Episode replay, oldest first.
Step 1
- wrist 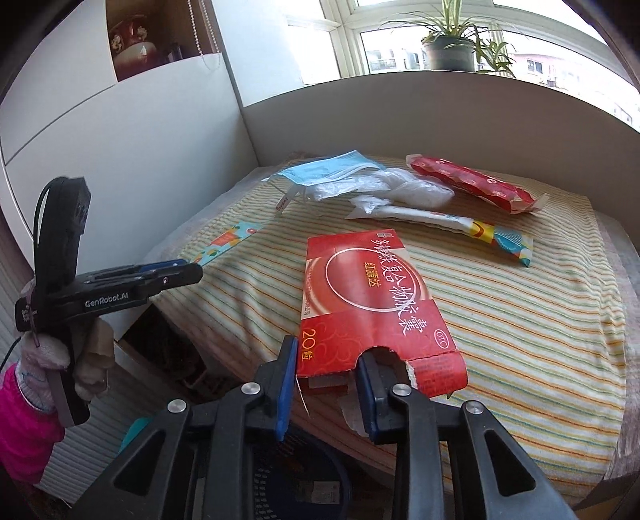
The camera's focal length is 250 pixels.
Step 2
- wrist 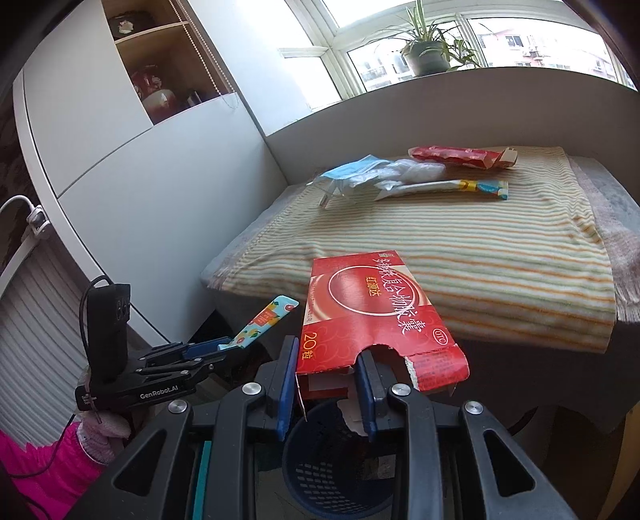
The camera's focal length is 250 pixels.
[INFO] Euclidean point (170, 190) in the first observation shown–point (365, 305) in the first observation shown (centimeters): 55.3
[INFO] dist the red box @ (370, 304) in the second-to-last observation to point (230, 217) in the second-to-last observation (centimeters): 32.7
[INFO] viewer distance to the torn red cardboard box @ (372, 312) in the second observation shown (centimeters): 13.0
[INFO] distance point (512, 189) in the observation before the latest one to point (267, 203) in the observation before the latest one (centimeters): 33.2
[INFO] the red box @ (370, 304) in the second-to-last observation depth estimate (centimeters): 12.9
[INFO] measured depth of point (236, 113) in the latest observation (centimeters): 60.0
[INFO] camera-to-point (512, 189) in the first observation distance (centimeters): 17.0
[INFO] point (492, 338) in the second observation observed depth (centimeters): 14.8
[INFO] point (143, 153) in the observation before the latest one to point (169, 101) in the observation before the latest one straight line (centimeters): 14.1
